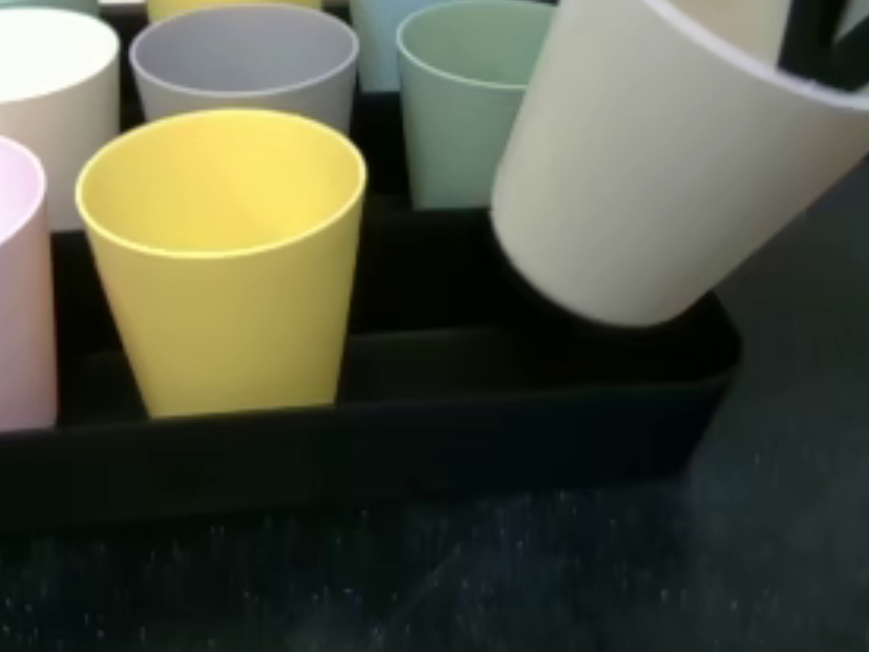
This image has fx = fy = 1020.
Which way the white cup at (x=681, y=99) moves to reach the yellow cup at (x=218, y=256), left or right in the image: left.
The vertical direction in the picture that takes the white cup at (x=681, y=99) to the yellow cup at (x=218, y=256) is down.
